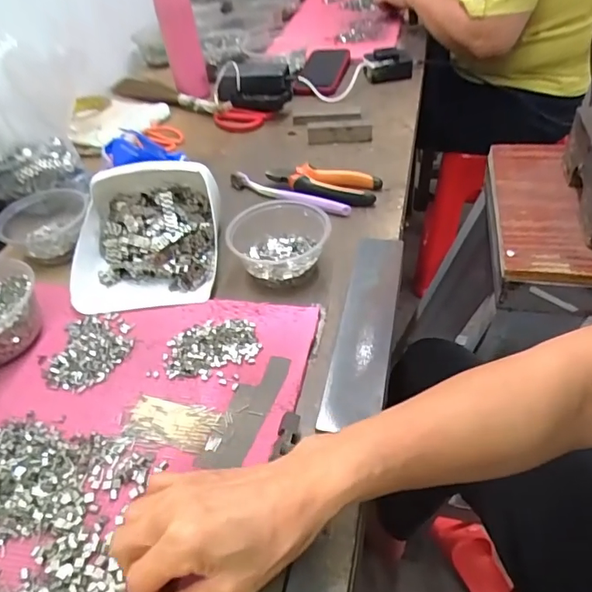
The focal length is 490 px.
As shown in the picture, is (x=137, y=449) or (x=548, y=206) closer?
(x=137, y=449)

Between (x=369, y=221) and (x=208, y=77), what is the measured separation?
1.664ft

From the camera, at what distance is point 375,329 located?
17.88 inches

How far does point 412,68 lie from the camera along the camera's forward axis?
2.916ft

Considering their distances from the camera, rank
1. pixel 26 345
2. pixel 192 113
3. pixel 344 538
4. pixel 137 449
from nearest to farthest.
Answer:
pixel 344 538
pixel 137 449
pixel 26 345
pixel 192 113

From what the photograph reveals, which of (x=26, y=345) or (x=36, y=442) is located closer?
(x=36, y=442)

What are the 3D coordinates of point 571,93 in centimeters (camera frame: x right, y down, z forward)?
(60.5, -44.5, 107.5)

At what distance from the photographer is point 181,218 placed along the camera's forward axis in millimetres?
532

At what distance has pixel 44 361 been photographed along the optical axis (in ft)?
1.48

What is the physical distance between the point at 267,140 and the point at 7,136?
354 millimetres

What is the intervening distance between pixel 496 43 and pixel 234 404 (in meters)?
0.92

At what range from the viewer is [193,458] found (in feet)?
1.23

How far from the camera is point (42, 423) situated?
404mm

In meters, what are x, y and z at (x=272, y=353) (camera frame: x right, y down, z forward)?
(-0.021, 0.051, 0.436)

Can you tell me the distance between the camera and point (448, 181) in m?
1.29

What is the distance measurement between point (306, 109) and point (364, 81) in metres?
0.16

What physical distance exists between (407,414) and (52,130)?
0.63 meters

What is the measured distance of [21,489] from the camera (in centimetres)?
35.8

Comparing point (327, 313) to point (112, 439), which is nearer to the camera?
point (112, 439)

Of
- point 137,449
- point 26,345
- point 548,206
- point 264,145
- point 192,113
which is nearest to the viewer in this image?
point 137,449

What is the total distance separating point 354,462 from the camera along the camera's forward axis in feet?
0.96

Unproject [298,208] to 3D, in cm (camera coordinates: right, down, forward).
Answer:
(0.2, -9.6, 53.2)

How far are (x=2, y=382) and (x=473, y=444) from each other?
1.317 feet
